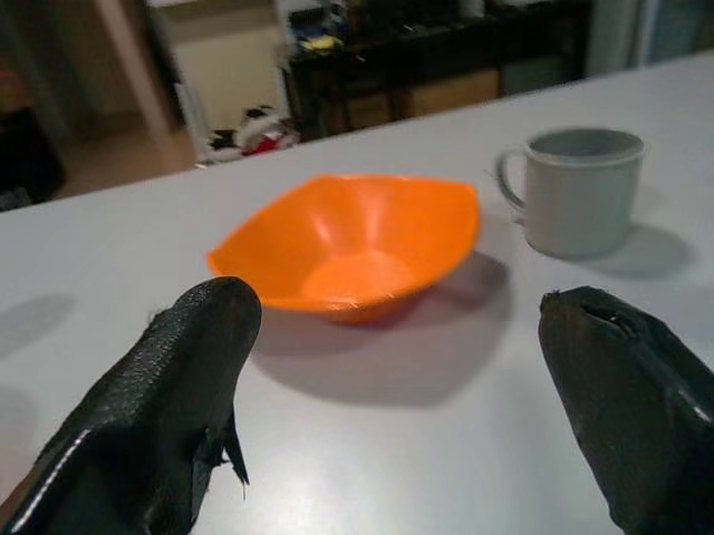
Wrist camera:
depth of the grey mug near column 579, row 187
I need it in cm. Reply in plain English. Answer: The grey mug near column 579, row 187 sits 31.8 cm from the camera.
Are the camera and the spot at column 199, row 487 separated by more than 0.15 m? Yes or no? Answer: no
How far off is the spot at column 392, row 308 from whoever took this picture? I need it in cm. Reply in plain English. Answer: From the viewpoint of this photo, the spot at column 392, row 308 is 31.6 cm away.
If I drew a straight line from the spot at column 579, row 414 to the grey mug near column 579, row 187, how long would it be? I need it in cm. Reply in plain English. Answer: In the real scene, the spot at column 579, row 414 and the grey mug near column 579, row 187 are separated by 27.2 cm, point to point.
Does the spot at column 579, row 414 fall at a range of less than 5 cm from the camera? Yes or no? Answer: no
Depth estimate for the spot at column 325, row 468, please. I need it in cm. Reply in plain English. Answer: From the viewpoint of this photo, the spot at column 325, row 468 is 23.5 cm away.
